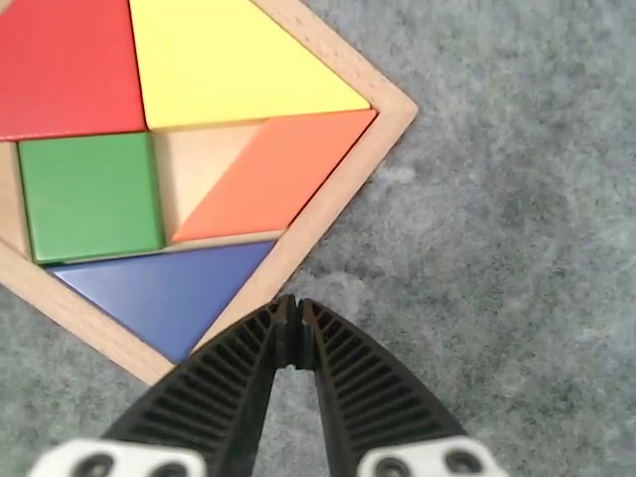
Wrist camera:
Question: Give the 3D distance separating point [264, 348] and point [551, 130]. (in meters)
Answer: 0.131

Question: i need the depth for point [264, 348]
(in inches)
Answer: 4.3

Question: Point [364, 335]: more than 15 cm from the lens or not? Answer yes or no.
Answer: No.

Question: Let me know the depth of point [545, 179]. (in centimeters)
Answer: 16.6

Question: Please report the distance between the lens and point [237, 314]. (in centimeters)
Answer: 14.4

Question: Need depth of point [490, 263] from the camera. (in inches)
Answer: 6.5

